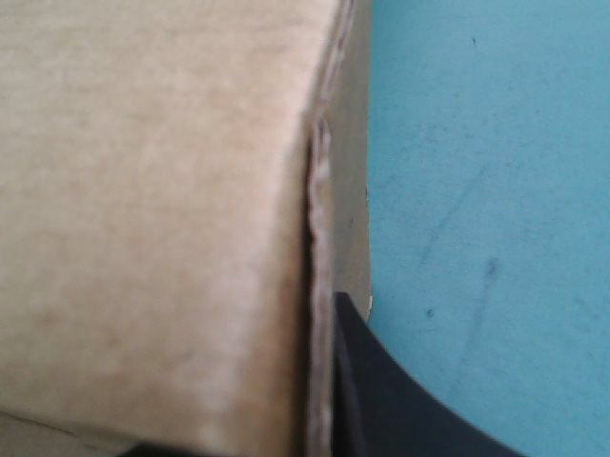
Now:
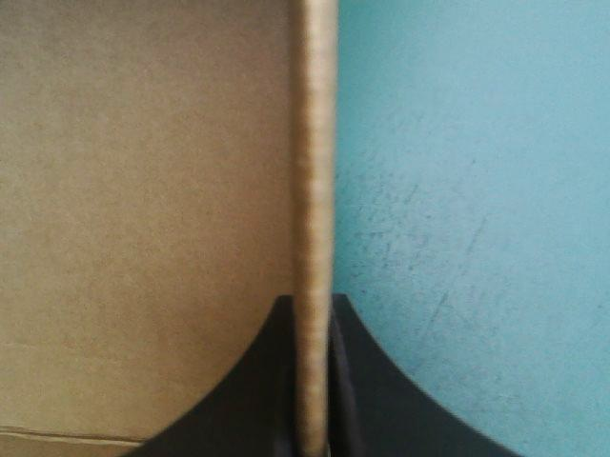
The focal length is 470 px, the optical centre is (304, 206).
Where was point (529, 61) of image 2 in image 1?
out of view
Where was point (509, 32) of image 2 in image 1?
out of view
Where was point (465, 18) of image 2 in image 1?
out of view
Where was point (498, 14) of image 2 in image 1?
out of view
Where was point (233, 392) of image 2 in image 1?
on the gripper
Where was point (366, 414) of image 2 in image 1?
on the gripper
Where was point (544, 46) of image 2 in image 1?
out of view
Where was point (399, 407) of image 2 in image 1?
on the gripper
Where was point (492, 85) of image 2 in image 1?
out of view
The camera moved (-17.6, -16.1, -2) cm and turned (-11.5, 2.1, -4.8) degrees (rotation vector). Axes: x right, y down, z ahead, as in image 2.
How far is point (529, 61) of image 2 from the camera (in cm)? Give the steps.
Same point in image 1: out of view, so can't triangulate
Depth ≈ 30.8 cm
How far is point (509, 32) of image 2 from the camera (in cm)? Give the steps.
Same point in image 1: out of view, so can't triangulate
Depth ≈ 31.0 cm
